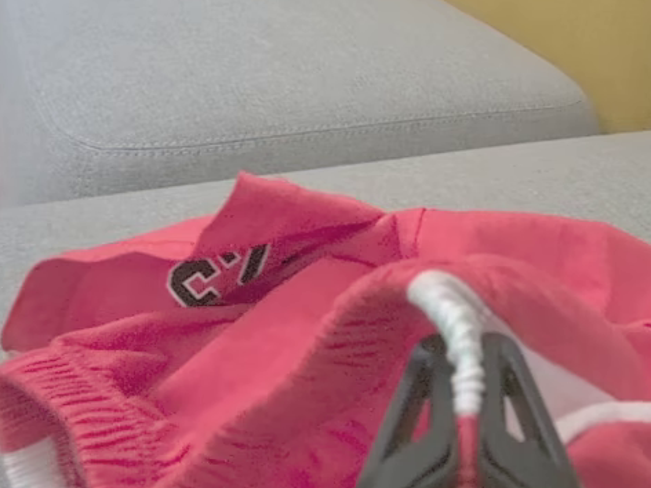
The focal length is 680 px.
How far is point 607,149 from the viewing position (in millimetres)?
467

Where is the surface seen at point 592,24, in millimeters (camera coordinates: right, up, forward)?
(310, 260, 765)

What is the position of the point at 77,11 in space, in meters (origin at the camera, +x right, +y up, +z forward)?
(-0.242, 0.231, 0.754)

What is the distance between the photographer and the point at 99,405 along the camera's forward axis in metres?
0.185

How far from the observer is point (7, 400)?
19.9 centimetres

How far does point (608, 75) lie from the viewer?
2.473 ft

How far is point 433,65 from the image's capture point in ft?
2.225

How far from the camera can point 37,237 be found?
13.72 inches

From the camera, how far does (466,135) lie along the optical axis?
2.086 ft

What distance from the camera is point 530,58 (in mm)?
770

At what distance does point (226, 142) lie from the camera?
22.35 inches

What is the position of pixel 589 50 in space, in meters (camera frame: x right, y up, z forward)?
(0.311, 0.232, 0.773)
